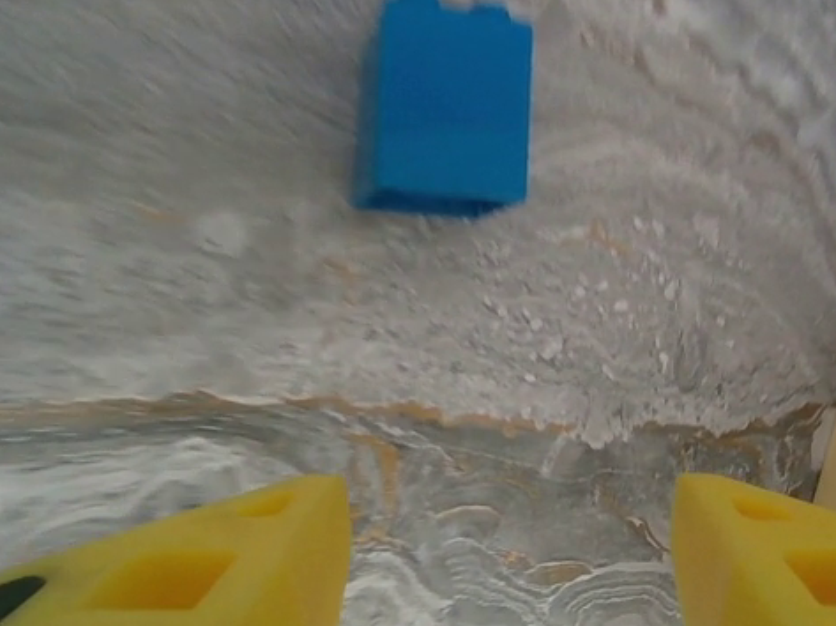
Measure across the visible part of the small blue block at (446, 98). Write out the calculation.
Physical size ≈ 4.7 cm
Opposite edges: (436, 214), (455, 7)
Size in pixels = √((455 − 436)² + (214 − 7)²) = 208 px
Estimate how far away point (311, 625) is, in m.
0.08
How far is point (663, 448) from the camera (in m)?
0.19
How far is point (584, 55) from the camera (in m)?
0.18
